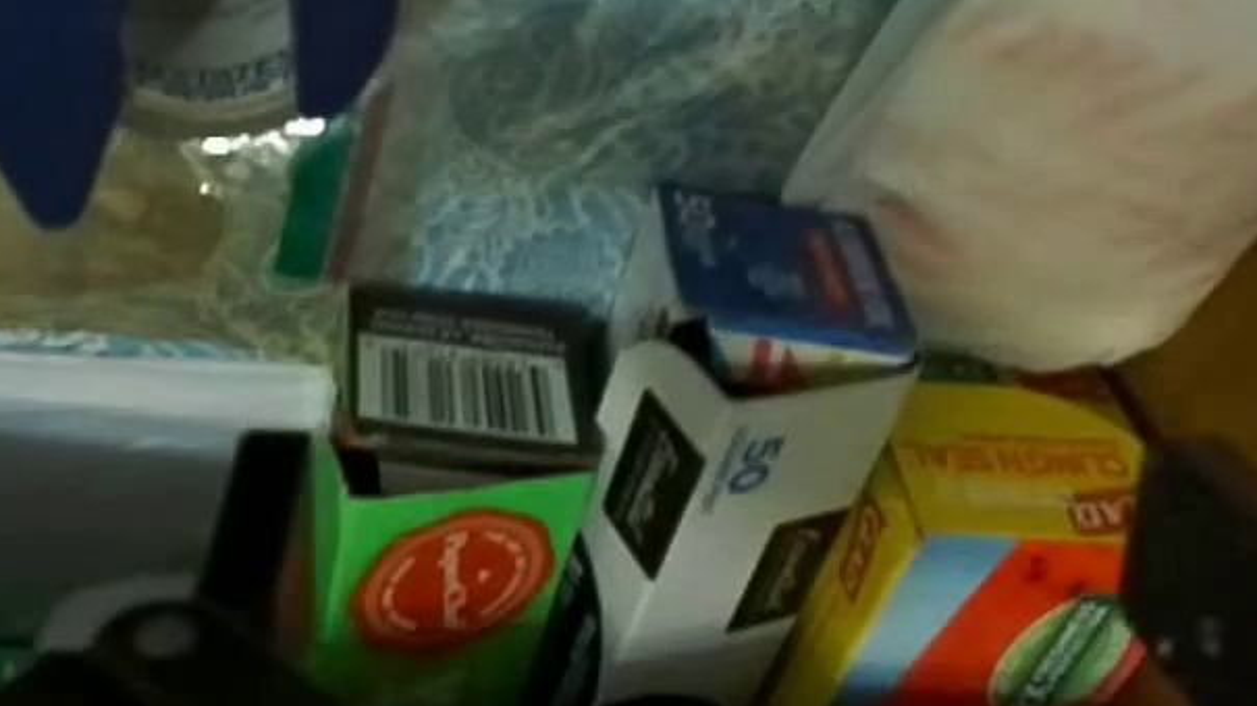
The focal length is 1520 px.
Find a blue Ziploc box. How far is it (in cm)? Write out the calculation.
Location: (761, 283)
Edge pixels: (629, 269), (912, 328)
Apparent size = √((912 − 629)² + (328 − 269)²) = 289 px
Physical size ≈ 5.0 cm
Depth = focal length × physical size ÷ apparent size = 1520 × 5.0 ÷ 289 = 26.3 cm
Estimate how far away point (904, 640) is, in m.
0.280
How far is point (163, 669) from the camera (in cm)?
11.1
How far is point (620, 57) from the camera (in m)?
0.267
